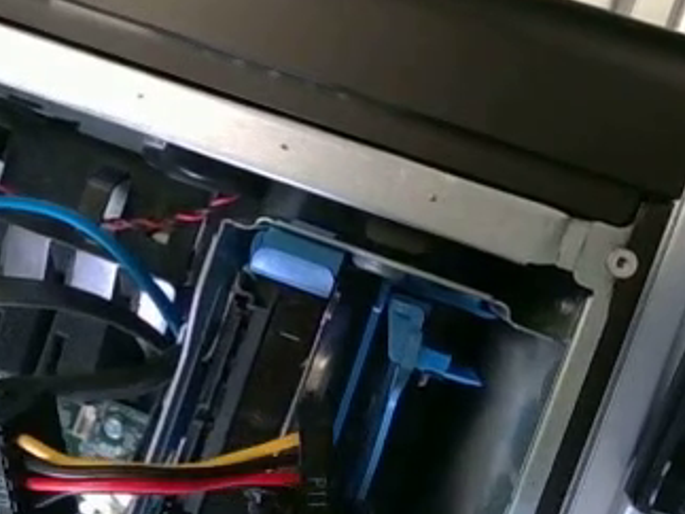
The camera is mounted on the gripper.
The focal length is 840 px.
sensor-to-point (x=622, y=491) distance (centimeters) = 32
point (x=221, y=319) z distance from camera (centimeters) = 17
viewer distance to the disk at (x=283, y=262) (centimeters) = 16
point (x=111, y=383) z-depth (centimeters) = 18
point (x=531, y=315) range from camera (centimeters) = 16
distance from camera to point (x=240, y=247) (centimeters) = 17
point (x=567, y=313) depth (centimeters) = 16
